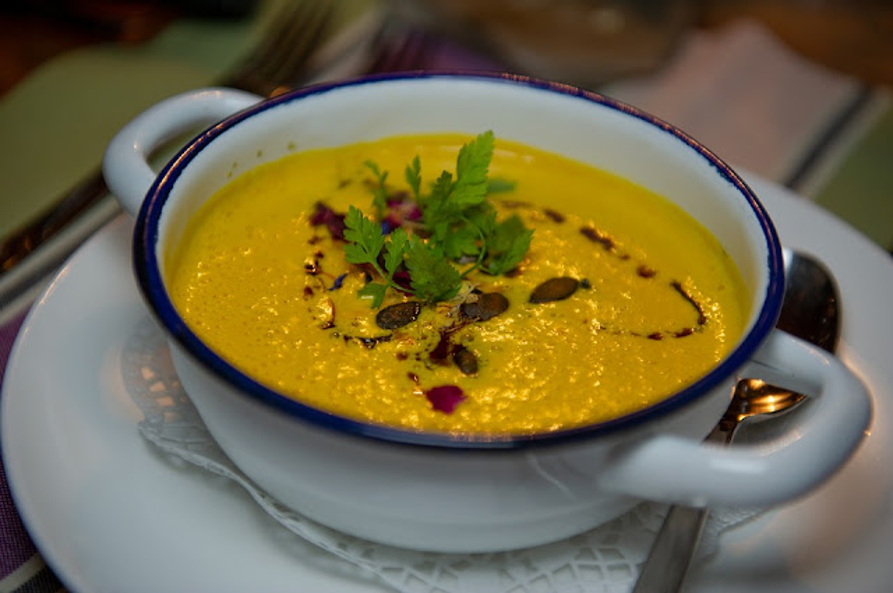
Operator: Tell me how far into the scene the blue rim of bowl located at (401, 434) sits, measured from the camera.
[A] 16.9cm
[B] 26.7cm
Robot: B
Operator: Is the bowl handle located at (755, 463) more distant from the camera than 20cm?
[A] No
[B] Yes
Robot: B
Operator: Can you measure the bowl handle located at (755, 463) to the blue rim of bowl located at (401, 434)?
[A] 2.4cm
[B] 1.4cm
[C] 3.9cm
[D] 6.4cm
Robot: D
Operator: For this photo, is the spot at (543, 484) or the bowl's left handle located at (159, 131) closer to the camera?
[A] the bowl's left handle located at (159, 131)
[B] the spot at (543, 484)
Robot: B
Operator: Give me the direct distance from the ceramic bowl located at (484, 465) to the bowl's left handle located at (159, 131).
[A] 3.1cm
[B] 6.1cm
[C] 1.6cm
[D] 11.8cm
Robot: D
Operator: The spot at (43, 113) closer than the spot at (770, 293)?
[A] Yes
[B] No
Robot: B
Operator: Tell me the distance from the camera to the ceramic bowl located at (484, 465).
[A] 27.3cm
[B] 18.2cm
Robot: A
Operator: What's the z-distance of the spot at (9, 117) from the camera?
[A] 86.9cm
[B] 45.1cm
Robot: B
